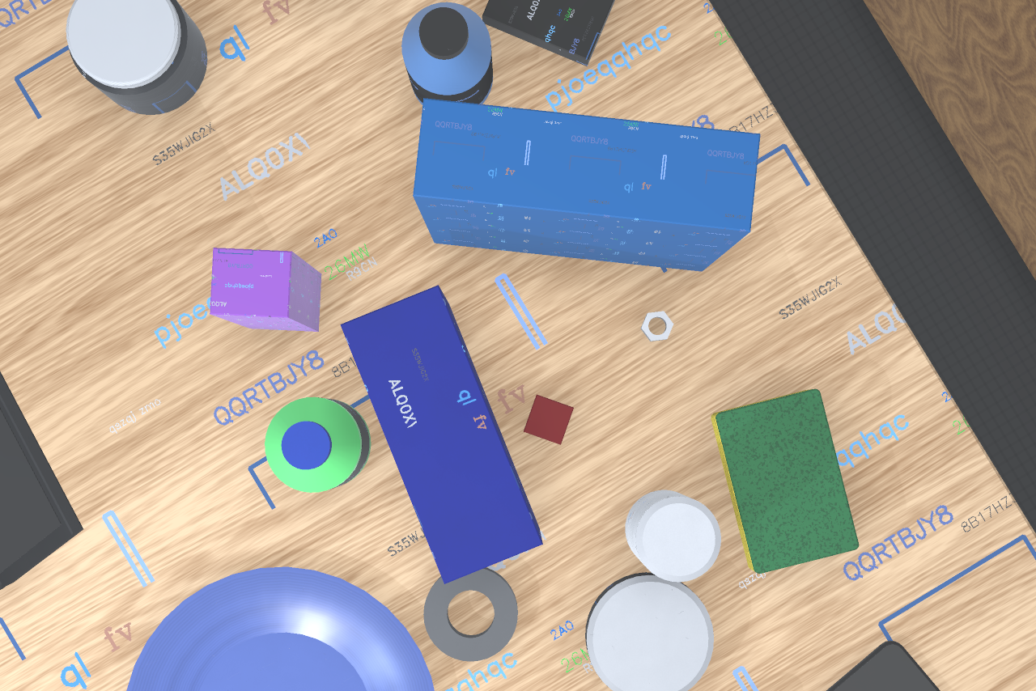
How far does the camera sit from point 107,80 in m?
1.312

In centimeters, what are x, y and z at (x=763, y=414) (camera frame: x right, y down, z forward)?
(16.3, 4.6, 137.6)

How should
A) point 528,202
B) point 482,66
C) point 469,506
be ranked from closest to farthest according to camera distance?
point 528,202 → point 469,506 → point 482,66

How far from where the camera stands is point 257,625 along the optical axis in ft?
4.604

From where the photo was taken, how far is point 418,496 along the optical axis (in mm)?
1217

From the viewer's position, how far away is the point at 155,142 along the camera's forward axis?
4.668 ft

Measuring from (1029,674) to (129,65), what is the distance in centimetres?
72.5

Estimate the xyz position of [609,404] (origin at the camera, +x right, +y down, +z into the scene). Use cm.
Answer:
(6.3, 4.1, 141.6)

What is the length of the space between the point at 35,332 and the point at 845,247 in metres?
0.559

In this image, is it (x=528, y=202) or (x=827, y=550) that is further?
(x=827, y=550)

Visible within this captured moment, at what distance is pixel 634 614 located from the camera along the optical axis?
1.376 meters

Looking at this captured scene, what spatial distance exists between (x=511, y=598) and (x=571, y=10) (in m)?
0.400

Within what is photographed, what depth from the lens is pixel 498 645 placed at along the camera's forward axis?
139.1 centimetres

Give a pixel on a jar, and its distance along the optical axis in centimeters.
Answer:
[137, 52], 131.3 centimeters

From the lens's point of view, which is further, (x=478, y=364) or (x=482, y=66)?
(x=478, y=364)

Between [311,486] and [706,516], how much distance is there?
9.86 inches

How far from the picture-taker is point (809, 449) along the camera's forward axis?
1.375 m

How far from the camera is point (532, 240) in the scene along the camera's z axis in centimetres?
132.0
